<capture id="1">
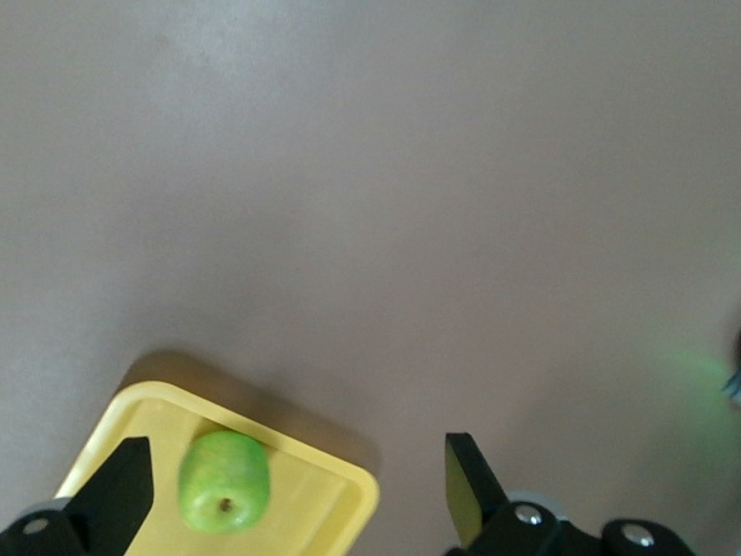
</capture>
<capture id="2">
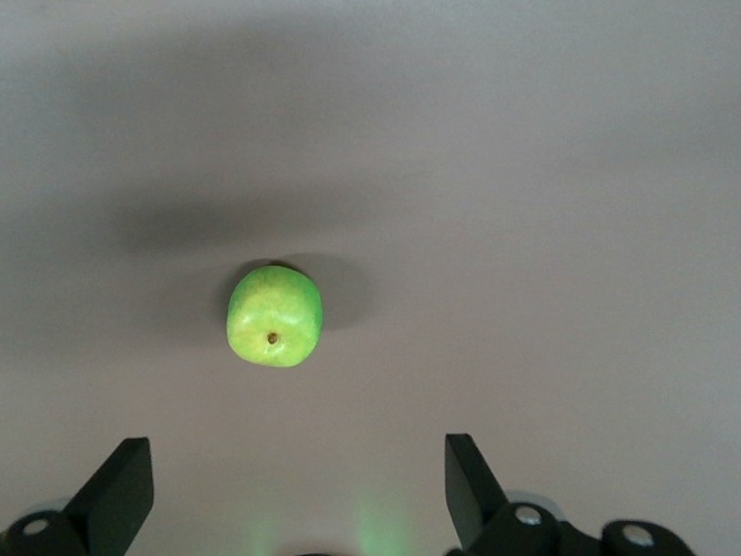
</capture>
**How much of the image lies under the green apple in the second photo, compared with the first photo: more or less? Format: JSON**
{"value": "more"}

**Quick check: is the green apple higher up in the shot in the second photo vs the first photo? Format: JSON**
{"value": "yes"}

